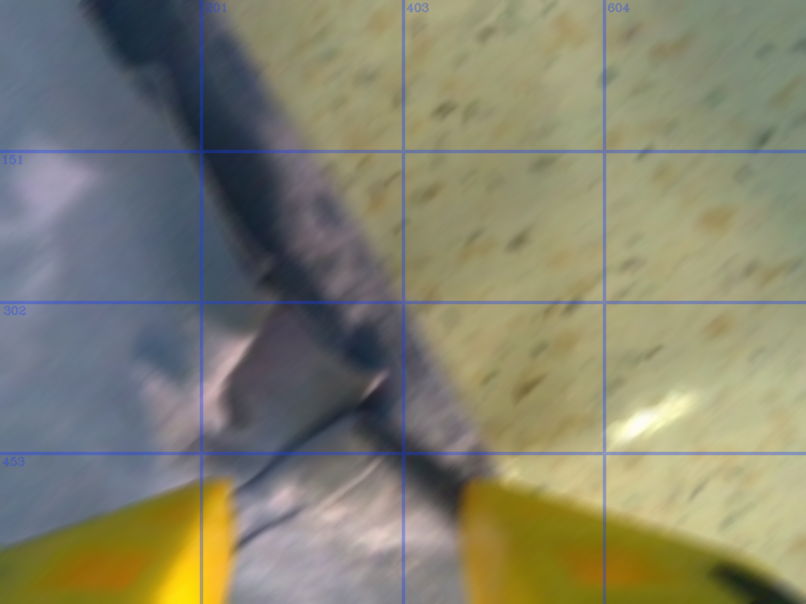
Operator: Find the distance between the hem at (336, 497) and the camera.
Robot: approximately 0.10 m
